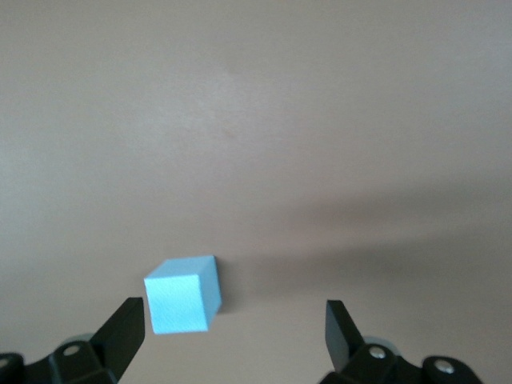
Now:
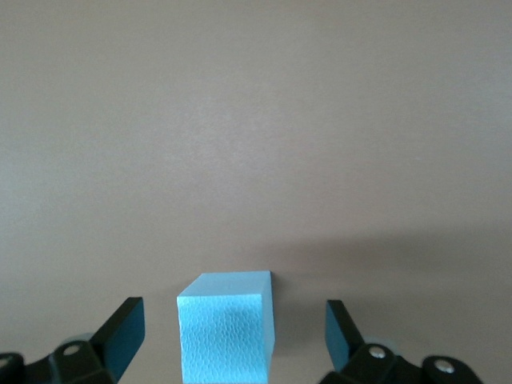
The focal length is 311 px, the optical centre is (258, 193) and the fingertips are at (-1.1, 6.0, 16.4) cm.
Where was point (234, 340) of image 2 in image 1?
[184, 305]
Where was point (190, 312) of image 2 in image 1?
[154, 289]
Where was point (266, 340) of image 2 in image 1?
[208, 303]
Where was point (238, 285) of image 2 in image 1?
[189, 268]
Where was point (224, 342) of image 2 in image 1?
[178, 307]
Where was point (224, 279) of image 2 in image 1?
[182, 264]
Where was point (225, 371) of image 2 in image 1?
[180, 324]
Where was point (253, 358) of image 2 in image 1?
[197, 315]
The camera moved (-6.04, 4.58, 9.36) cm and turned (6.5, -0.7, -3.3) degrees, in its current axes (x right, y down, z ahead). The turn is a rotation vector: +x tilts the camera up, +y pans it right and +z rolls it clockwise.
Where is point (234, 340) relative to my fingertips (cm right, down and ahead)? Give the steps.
Same point in image 1: (184, 305)
Lens distortion: small
Without the rotation = (184, 305) rotated by (-6.5, 0.7, 3.3) degrees = (177, 342)
Parallax in x = 177 - 234 = -57 px
Pixels from centre = 177 - 258 = -81 px
Depth = (focal length × move right - pixels from centre × move ahead) / parallax = (311 × (-6.04) - (-81) × 9.36) / (-57) = (-1878.44 - (-758.16)) / (-57) = -1120.28 / (-57) = 19.7 cm
Right of the camera = (x - centre x) × depth / focal length = (234 - 258) × 19.7 / 311 = -1.5 cm
Down from the camera = (y - centre y) × depth / focal length = (340 - 193) × 19.7 / 311 = 9.3 cm
Offset = (right, down, depth) - fingertips = (-1.5, 9.3, 19.7) - (-1.1, 6.0, 16.4) = (-0.4, 3.3, 3.3) cm
Between the fingers? no
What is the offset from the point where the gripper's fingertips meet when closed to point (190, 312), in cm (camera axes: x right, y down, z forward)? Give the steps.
Same point in image 1: (154, 289)
Lens distortion: small
Without the rotation = (154, 289) rotated by (-6.5, 0.7, 3.3) degrees = (147, 322)
Parallax in x = 147 - 190 = -43 px
Pixels from centre = 147 - 258 = -111 px
Depth = (focal length × move right - pixels from centre × move ahead) / parallax = (311 × (-6.04) - (-111) × 9.36) / (-43) = (-1878.44 - (-1038.96)) / (-43) = -839.48 / (-43) = 19.5 cm
Right of the camera = (x - centre x) × depth / focal length = (190 - 258) × 19.5 / 311 = -4.3 cm
Down from the camera = (y - centre y) × depth / focal length = (312 - 193) × 19.5 / 311 = 7.5 cm
Offset = (right, down, depth) - fingertips = (-4.3, 7.5, 19.5) - (-1.1, 6.0, 16.4) = (-3.2, 1.5, 3.1) cm
Between the fingers? no
